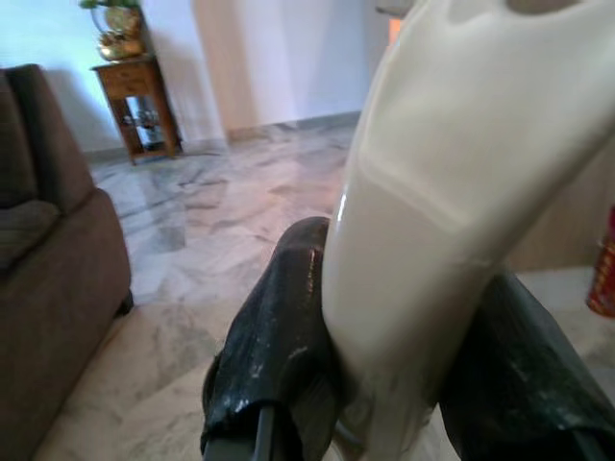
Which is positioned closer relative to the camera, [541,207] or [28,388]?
[541,207]

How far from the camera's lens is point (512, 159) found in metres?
0.061

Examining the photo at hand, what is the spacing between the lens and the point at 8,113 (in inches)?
36.92

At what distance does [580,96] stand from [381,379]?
0.170ft

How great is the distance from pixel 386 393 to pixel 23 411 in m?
1.126

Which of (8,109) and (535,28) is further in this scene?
(8,109)

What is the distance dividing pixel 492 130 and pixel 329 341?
42 mm

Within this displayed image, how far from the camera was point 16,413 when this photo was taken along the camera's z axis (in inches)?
34.22

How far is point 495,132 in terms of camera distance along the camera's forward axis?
0.061m

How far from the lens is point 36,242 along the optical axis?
0.939m

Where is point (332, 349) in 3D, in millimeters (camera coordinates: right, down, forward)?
(4, 20, 62)

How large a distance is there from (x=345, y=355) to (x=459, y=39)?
54 mm

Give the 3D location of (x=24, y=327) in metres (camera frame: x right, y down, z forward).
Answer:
(-0.652, 0.238, 0.887)

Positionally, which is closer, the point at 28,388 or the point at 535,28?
the point at 535,28

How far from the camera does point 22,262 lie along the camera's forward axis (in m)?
0.901

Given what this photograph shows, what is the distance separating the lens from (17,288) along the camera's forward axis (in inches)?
34.74

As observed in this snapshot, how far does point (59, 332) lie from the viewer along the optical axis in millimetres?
973

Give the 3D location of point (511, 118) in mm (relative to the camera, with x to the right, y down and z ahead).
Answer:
(31, -16, 60)

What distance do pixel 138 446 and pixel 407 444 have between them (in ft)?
3.666

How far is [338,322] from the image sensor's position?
0.060 m
